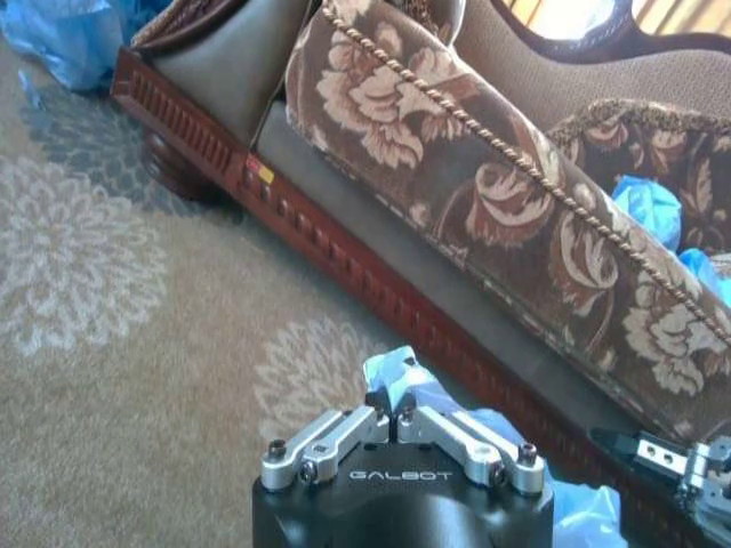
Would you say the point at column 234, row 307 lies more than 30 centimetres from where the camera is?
Yep.
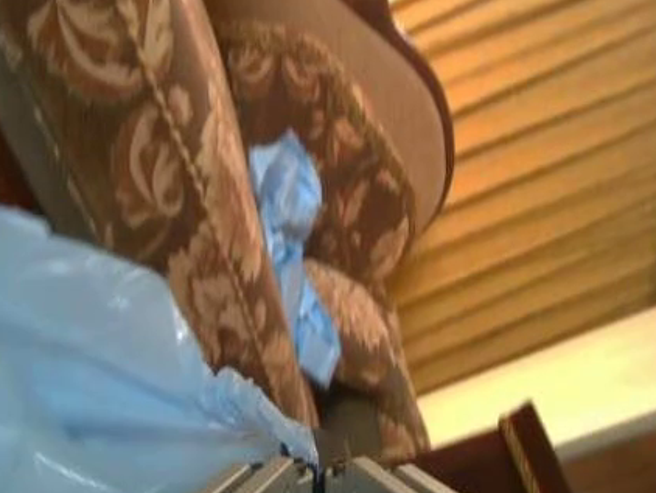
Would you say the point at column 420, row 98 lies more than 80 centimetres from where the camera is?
Yep.
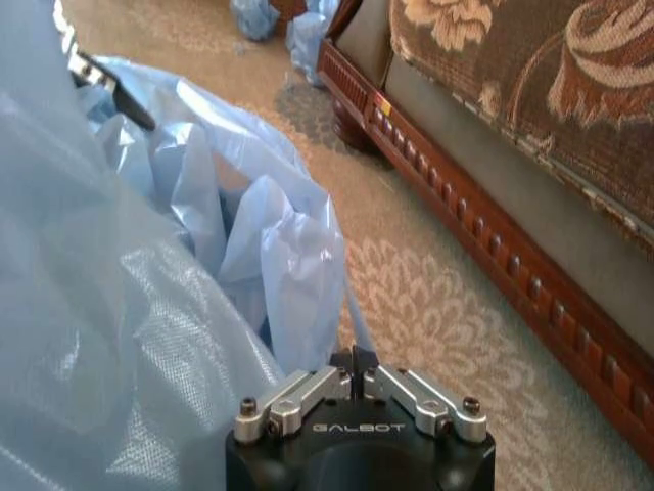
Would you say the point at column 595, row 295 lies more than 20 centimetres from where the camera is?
Yep.
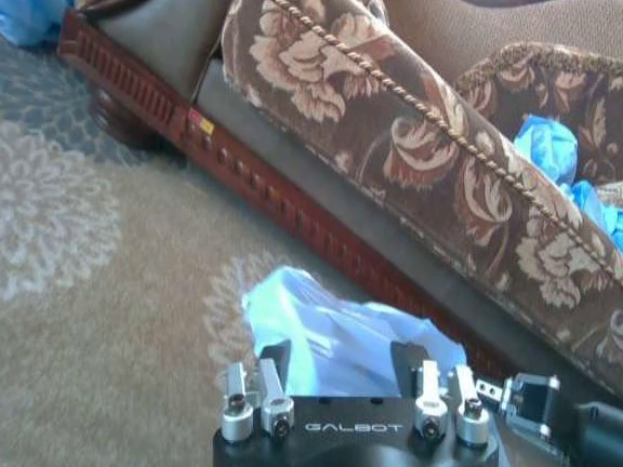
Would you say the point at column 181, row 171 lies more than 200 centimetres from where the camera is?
Nope.
